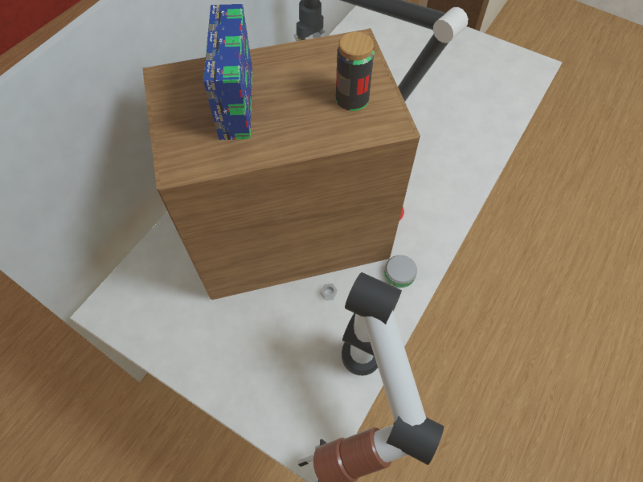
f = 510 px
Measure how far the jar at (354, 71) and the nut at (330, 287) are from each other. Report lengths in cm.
61cm
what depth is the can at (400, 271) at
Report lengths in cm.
134cm
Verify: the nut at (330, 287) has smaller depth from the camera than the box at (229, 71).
nope
